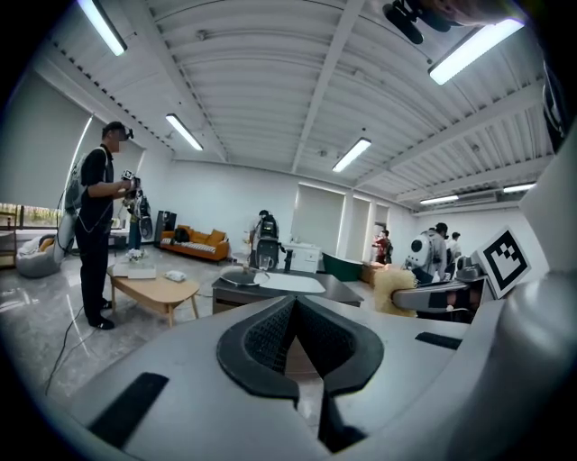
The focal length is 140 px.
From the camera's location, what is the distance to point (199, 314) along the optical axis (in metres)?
1.225

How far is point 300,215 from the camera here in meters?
3.852

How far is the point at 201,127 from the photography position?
1914 mm

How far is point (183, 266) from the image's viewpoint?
228.2 centimetres

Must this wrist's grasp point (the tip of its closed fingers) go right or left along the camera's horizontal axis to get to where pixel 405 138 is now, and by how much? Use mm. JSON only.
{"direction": "right", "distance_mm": 1872}

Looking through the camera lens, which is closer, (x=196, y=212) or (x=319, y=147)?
(x=319, y=147)

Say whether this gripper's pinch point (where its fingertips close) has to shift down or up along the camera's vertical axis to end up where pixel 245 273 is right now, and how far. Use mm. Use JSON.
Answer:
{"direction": "down", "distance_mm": 214}

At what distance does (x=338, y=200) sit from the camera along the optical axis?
4.066 m

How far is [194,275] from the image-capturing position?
2.114m

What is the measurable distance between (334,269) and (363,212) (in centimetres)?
220.8

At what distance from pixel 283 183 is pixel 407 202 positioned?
4.540 meters

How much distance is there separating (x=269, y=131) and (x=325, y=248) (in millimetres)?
3273

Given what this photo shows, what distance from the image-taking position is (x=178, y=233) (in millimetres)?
2768

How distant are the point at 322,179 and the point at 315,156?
2.918 feet

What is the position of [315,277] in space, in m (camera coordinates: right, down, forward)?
(0.181, 0.378, 1.026)

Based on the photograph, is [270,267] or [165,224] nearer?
[270,267]

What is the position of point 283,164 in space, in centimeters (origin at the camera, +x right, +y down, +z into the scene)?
(-25.3, -180.3, 358.9)

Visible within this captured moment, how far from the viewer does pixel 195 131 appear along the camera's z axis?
2248 millimetres

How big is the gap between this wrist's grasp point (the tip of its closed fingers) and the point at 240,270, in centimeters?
82.8

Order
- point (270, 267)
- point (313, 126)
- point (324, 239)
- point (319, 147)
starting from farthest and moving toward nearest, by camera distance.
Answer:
point (324, 239) > point (319, 147) > point (313, 126) > point (270, 267)

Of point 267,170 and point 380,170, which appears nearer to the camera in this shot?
point 380,170

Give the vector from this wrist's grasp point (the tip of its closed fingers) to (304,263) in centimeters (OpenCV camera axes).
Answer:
(27.7, 78.7, 319.6)

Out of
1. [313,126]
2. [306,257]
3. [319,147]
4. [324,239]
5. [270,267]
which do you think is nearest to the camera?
[270,267]

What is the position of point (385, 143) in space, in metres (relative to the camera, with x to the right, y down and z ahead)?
(1.671, -1.550, 1.963)

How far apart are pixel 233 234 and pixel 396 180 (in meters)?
4.658

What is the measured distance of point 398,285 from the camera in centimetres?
16.7

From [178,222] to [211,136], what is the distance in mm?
2576
